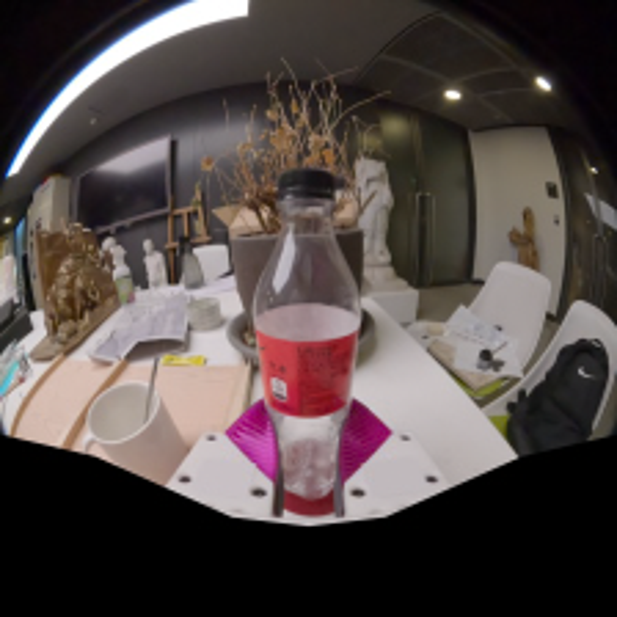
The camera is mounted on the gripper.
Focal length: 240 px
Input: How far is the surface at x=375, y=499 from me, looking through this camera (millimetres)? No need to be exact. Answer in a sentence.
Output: It's 57 mm away.
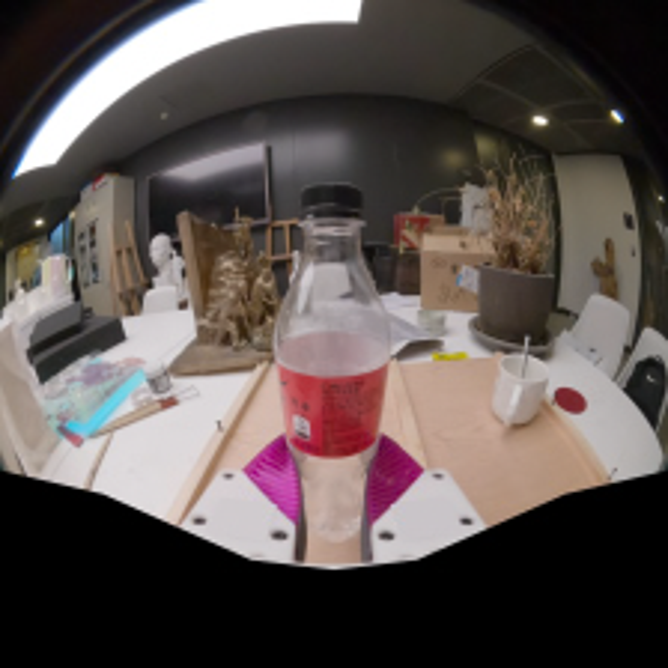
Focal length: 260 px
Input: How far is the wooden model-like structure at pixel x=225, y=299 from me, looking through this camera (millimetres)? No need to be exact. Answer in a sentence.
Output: It's 606 mm away.
